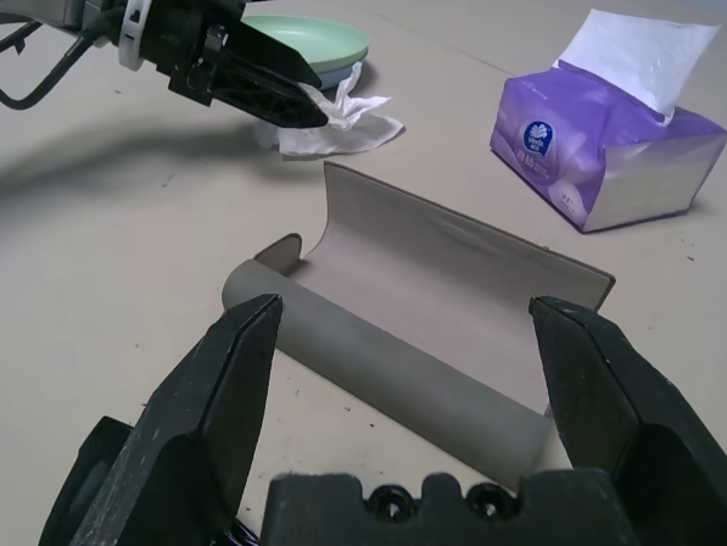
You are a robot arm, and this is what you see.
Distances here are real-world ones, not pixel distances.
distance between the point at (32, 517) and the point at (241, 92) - 24.2 cm
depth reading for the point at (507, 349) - 23.6 cm
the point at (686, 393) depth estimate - 22.7 cm
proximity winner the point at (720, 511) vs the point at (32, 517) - the point at (720, 511)
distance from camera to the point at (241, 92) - 29.8 cm
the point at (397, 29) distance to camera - 64.1 cm
